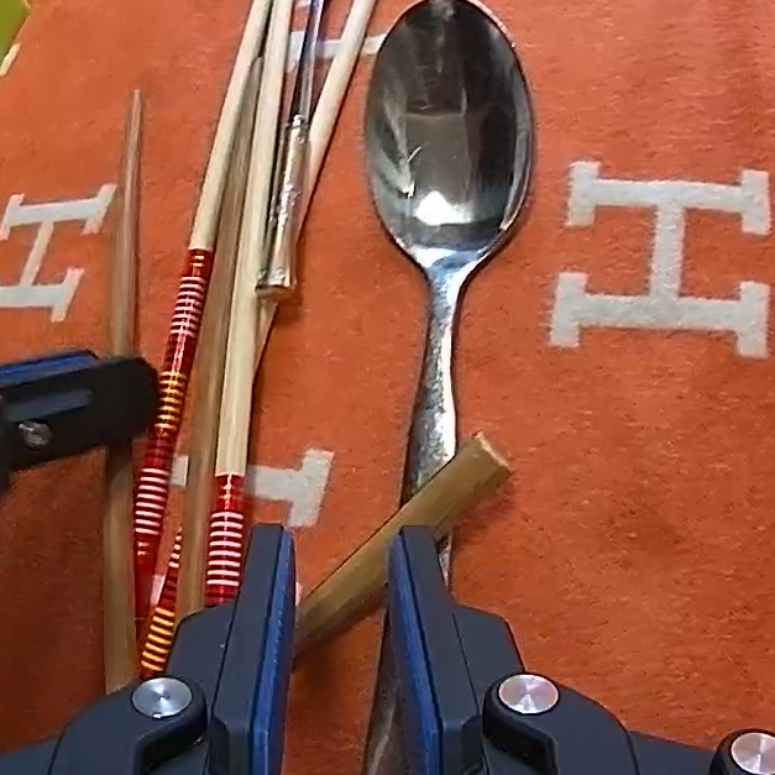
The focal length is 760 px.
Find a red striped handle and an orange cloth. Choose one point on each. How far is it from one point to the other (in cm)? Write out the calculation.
Red striped handle: pixel (155, 475), depth: about 17.1 cm
Orange cloth: pixel (724, 524), depth: about 12.7 cm
Gap in the image plane: about 11.5 cm
Depth gap = 17.1 - 12.7 = 4.4 cm
Straight-line distance = sqrt(gap in the image plane^2 + depth gap^2) = sqrt(11.5^2 + 4.4^2) = 12.3 cm
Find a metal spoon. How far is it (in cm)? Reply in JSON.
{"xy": [450, 122], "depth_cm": 15.9}
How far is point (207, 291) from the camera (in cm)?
18.2
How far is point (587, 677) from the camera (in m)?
0.13
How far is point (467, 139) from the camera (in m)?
0.16
